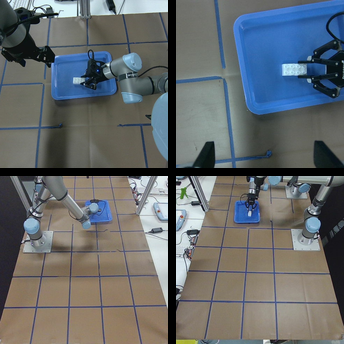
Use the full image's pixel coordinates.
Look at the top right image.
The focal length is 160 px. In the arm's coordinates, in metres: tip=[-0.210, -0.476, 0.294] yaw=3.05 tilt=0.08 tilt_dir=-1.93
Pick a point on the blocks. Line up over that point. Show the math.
Blocks: at (292, 69)
Going straight down, the gripper lands at: (254, 101)
Offset right in the image: about 0.102 m
Offset up in the image: about 0.087 m
Image right, in the arm's axes = (cos(yaw), sin(yaw)) = (cos(3.05), sin(3.05)) = (-0.996, 0.091)
Image up, in the arm's axes = (-sin(yaw), cos(yaw)) = (-0.091, -0.996)
Move = offset right * image right + offset up * image up = 0.102 * (-0.996, 0.091) + 0.087 * (-0.091, -0.996) = (-0.110, -0.077) m
Target = tip + move = (-0.210, -0.476) + (-0.110, -0.077) = (-0.320, -0.553) m
Distance to move = sqrt((-0.110)^2 + (-0.077)^2) = 0.134 m
Lined up before the move (within 0.02 m)? 0.134 >= 0.02, so no
